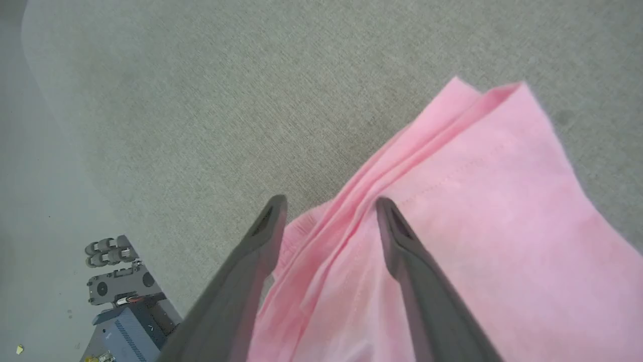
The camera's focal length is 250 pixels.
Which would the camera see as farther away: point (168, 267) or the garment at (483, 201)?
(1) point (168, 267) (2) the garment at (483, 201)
(1)
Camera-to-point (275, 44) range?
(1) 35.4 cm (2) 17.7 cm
(2)
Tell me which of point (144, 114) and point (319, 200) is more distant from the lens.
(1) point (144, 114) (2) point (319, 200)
(1)
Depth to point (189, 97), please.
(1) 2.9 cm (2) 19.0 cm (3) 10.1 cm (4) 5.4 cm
(2)
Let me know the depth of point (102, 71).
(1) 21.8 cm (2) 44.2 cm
(1)
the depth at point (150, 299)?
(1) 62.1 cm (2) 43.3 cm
(2)
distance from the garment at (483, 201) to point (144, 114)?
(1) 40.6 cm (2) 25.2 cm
(2)
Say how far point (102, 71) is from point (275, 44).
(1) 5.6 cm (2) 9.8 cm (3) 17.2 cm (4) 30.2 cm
(3)
